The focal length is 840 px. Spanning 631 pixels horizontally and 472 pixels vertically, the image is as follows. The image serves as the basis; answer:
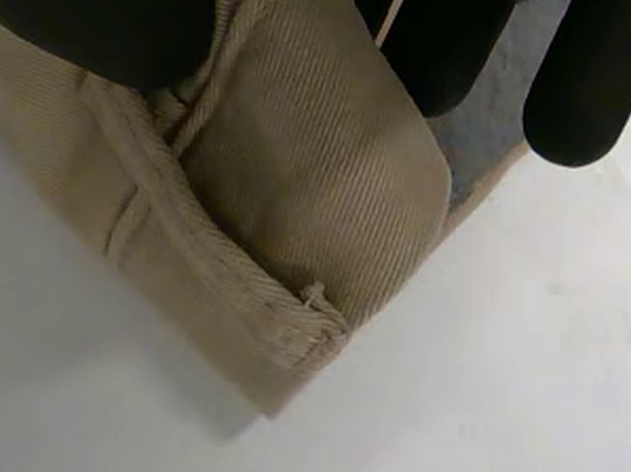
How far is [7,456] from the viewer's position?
0.135 meters

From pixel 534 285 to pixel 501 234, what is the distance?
0.049ft

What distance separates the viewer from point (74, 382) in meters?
0.143

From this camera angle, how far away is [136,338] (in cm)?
15.1

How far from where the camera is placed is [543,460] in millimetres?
191

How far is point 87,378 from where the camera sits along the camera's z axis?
145 millimetres

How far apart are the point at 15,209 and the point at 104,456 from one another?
45 mm

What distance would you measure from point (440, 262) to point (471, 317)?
0.047 ft

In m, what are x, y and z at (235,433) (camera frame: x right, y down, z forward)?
(-0.014, 0.035, 0.156)

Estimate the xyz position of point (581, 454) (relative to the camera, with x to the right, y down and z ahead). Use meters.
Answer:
(0.061, 0.049, 0.197)

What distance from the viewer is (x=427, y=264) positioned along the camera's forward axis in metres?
0.191

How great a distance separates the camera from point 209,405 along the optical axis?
0.506ft

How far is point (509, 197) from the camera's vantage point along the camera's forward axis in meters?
0.212

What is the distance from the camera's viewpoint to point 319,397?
0.166m

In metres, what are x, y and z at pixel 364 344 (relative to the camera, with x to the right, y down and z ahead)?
(0.010, 0.022, 0.175)

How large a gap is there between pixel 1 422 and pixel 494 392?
0.343ft

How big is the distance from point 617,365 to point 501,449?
46 mm
